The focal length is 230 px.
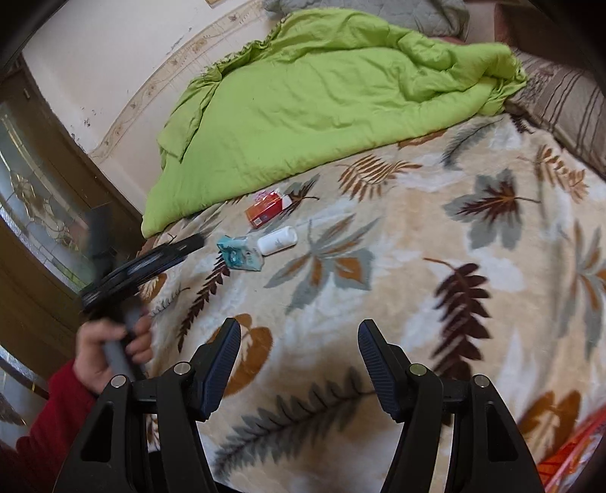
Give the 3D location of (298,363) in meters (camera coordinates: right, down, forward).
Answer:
(-0.001, 0.104, 0.227)

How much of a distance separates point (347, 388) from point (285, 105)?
602 mm

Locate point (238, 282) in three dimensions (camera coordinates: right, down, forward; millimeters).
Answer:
(-97, 32, 366)

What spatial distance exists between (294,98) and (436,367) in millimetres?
612

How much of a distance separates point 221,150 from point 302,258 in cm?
41.6

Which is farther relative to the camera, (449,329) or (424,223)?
(424,223)

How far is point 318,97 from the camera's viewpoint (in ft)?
1.532

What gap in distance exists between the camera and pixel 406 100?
0.421 meters

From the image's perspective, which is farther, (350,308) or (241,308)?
(241,308)

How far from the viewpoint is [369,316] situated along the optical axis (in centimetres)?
22.3

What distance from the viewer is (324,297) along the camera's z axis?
0.269m

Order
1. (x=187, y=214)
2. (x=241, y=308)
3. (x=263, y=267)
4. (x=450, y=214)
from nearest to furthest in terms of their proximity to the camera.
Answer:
(x=450, y=214) < (x=241, y=308) < (x=263, y=267) < (x=187, y=214)

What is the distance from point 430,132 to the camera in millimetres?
375

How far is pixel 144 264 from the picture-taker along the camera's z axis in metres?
0.201

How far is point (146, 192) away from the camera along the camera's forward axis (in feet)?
3.565

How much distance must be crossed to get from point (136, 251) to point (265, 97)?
1.026 metres

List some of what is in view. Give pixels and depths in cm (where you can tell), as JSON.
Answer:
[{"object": "leaf-patterned blanket", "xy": [398, 266], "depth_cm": 24.1}, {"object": "striped pillow", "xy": [561, 102]}, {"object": "teal wrapper", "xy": [239, 257], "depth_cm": 36.0}, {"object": "small white bottle", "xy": [277, 240], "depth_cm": 34.4}, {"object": "red packet", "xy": [265, 212], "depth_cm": 43.2}, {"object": "red basket", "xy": [568, 455]}]

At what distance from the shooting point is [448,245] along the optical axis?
8.79 inches
